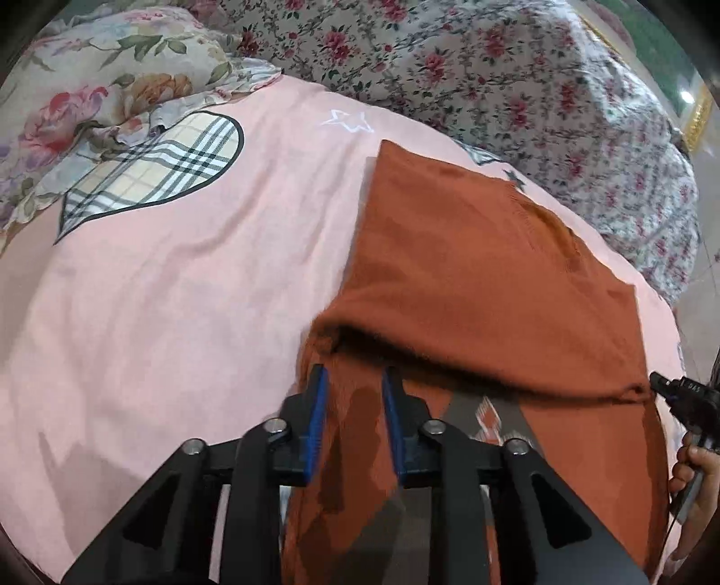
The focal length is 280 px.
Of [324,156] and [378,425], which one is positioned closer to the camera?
[378,425]

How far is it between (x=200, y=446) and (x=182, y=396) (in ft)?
0.157

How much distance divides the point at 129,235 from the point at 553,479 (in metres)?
0.234

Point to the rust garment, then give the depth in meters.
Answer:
(473, 279), 0.186 meters

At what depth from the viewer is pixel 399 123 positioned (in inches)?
11.75

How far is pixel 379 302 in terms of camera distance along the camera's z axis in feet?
0.496

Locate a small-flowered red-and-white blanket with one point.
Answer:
(518, 81)

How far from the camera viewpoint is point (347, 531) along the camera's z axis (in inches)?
3.95

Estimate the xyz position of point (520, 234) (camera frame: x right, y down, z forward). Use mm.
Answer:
(174, -71, 248)

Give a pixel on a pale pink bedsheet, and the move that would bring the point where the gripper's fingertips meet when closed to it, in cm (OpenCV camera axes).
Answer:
(158, 293), offset (-10.6, -3.9, -0.8)

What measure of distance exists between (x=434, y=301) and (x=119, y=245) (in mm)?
204

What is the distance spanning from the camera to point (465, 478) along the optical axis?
0.181 ft

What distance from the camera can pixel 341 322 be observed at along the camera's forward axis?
0.139 meters

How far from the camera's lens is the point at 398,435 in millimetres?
79

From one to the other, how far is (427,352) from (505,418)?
78mm

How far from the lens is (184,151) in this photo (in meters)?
0.184

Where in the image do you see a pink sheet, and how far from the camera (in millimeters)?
(180, 288), 129 millimeters

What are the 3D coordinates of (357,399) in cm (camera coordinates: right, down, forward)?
(0.2, 4.9, 13.3)

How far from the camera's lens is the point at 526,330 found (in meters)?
0.181

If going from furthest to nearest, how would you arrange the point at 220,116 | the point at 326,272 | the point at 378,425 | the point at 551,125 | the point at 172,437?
1. the point at 551,125
2. the point at 220,116
3. the point at 326,272
4. the point at 378,425
5. the point at 172,437

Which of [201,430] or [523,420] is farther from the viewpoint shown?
[523,420]
